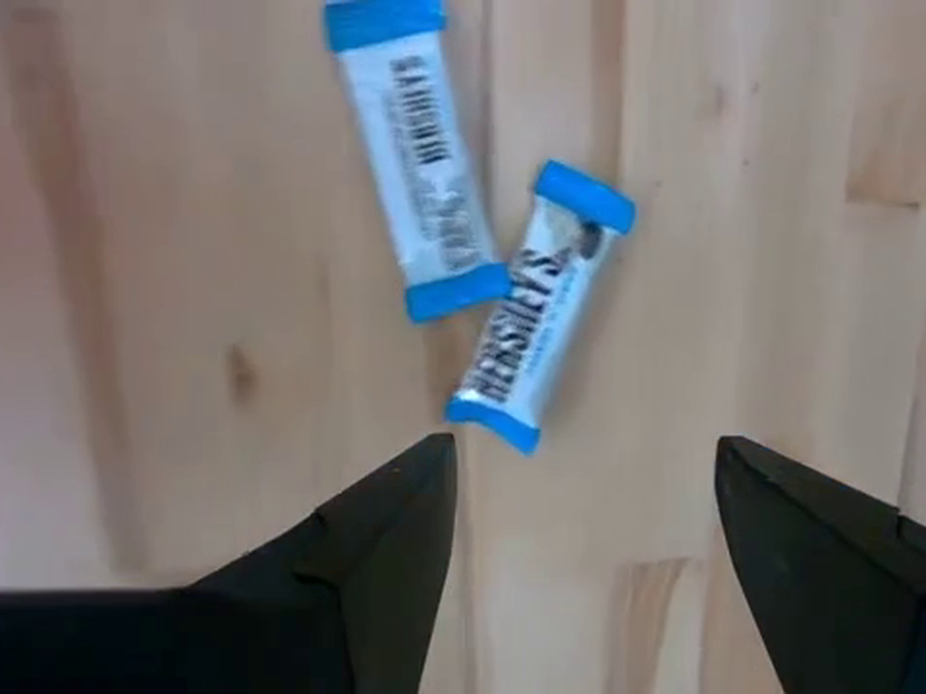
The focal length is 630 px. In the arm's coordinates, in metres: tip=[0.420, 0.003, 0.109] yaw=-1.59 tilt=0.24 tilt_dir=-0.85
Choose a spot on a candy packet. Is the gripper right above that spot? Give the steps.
Candy packet: pixel (382, 31)
Where the gripper would land: (511, 354)
Error right in the picture ≈ -0.037 m
Error up in the picture ≈ 0.097 m
Picture right, in the arm's axes = (cos(yaw), sin(yaw)) = (cos(-1.59), sin(-1.59)) = (-0.019, -1.000)
Picture up, in the arm's axes = (-sin(yaw), cos(yaw)) = (1.000, -0.019)
Move = error right · picture right + error up · picture up = -0.037 · (-0.019, -1.000) + 0.097 · (1.000, -0.019) = (0.098, 0.035) m
Goal = tip + move = (0.420, 0.003) + (0.098, 0.035) = (0.518, 0.038) m
Distance to move = √(0.098² + 0.035²) = 0.104 m
Lined up (within 0.02 m)? 0.104 ≥ 0.02, so no
